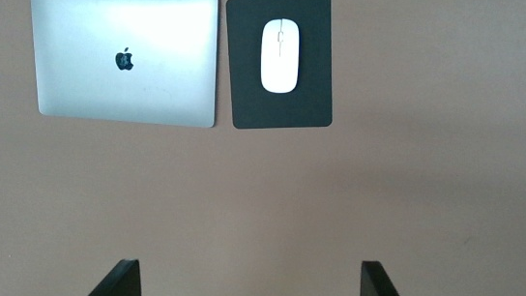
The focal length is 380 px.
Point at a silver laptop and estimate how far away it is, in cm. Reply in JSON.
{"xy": [123, 54], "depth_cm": 61.0}
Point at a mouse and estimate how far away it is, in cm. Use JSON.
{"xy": [280, 33], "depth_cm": 57.8}
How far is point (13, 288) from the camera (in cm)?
72.6
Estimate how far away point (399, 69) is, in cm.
59.5
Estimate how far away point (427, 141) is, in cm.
61.7
